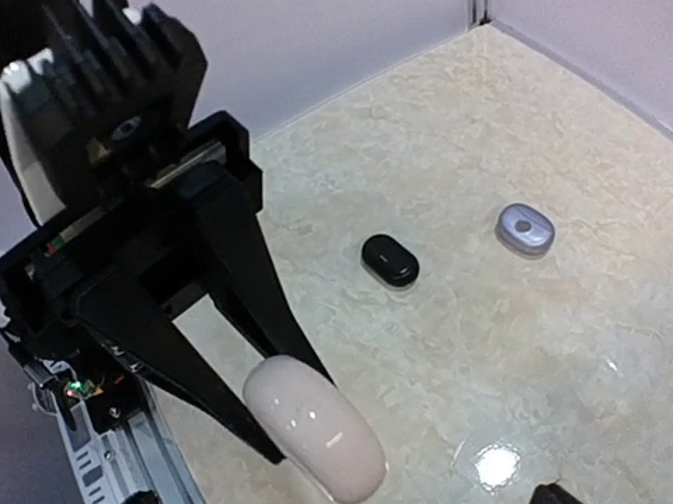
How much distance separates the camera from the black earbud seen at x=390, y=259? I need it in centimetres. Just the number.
47.7
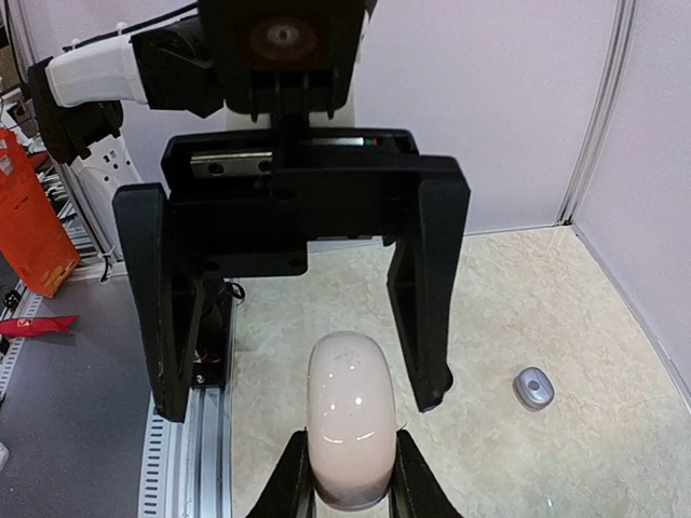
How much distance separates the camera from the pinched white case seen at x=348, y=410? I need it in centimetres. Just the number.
7.4
